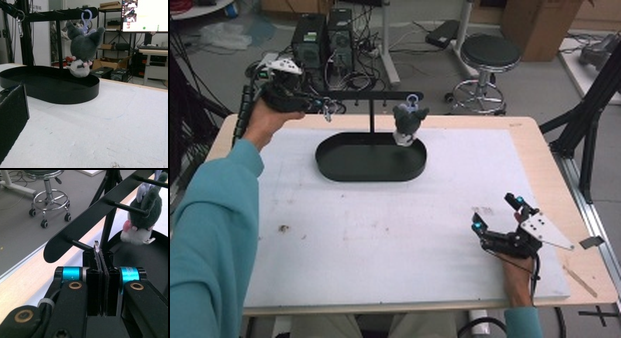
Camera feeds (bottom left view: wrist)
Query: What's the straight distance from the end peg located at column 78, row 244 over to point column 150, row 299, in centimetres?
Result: It comes to 7.3 centimetres.
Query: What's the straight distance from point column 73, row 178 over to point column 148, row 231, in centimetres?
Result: It comes to 188.4 centimetres.
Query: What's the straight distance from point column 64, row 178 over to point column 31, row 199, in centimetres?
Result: It comes to 54.1 centimetres.
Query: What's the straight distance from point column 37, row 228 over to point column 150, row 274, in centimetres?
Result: It comes to 120.9 centimetres.
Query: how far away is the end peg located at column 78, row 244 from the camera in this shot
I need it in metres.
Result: The camera is 0.123 metres from the end peg located at column 78, row 244.
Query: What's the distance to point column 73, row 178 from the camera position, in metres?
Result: 1.911 metres, roughly.
